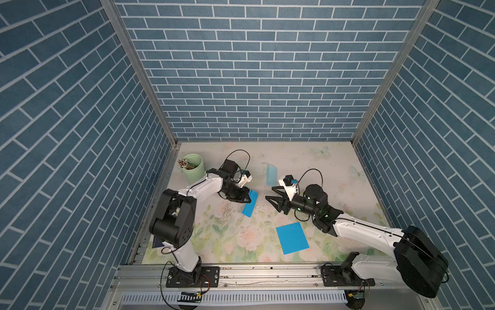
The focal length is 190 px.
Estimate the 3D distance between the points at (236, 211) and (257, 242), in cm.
17.7
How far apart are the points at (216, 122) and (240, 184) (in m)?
0.492
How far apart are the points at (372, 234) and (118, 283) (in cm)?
92.2
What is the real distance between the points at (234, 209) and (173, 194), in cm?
48.1
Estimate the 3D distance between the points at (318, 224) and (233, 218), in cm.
42.4
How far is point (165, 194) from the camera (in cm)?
50.0
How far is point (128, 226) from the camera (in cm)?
82.8
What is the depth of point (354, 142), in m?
1.255
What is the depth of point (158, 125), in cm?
109.7
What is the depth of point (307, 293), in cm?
72.0
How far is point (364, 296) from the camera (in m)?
0.692
